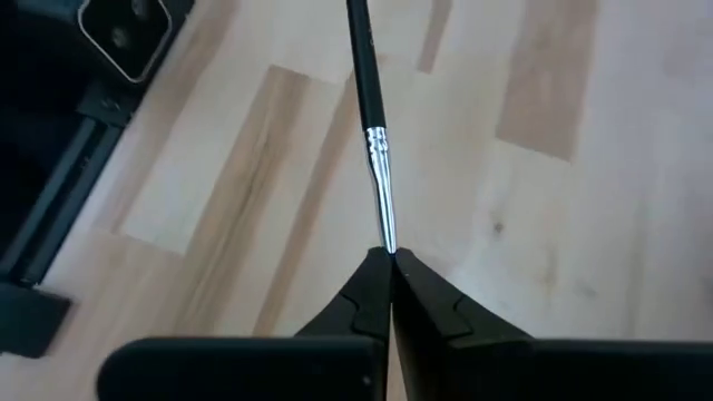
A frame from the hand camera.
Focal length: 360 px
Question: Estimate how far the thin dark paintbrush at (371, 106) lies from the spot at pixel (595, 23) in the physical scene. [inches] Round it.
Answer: 8 inches.

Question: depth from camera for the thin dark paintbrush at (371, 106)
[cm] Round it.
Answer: 12 centimetres.

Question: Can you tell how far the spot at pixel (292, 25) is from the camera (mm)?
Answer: 209 millimetres.

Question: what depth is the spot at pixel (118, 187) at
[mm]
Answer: 177 millimetres.

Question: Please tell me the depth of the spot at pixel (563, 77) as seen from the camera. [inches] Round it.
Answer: 8 inches.

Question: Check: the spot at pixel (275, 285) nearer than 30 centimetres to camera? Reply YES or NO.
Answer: YES.

